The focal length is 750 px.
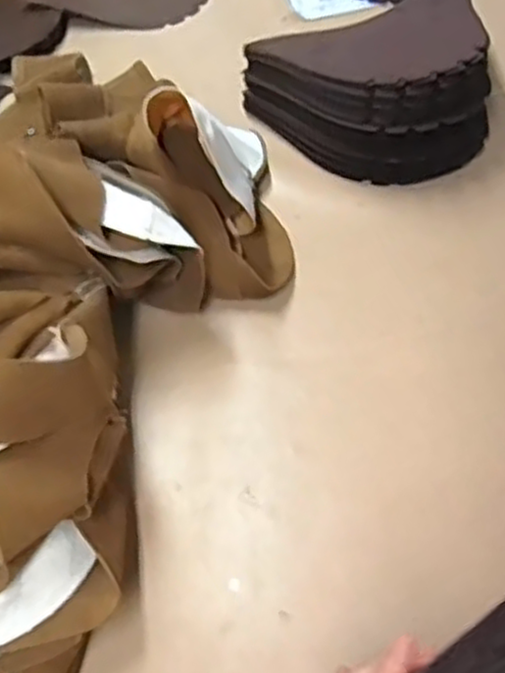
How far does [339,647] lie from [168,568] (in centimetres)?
13.5

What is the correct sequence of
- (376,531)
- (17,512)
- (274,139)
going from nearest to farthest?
(17,512) < (376,531) < (274,139)

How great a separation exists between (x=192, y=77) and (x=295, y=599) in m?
0.637

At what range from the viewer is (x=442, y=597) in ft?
1.610

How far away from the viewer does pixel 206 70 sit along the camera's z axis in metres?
0.909

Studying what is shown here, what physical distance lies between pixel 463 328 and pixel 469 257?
75 mm

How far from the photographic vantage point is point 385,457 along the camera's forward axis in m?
0.565

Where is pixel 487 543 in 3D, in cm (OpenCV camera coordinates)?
(16.5, 14.5, 51.3)

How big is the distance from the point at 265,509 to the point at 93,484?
0.131 meters

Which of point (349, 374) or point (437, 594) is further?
point (349, 374)

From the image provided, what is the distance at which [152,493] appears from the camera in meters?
0.576

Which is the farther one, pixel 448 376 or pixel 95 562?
pixel 448 376

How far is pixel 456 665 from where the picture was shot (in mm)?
293

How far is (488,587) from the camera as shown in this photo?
494 millimetres

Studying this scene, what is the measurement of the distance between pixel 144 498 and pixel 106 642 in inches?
4.30

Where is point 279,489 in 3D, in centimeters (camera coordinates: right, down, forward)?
(2.1, 11.5, 55.9)

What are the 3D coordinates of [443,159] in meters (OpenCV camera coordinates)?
(0.185, -0.169, 0.728)

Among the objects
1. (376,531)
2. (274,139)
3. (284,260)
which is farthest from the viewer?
(274,139)

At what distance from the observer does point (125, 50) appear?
3.083 ft

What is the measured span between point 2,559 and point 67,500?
0.167ft

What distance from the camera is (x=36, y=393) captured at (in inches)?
18.88

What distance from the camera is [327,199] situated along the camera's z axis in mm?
744
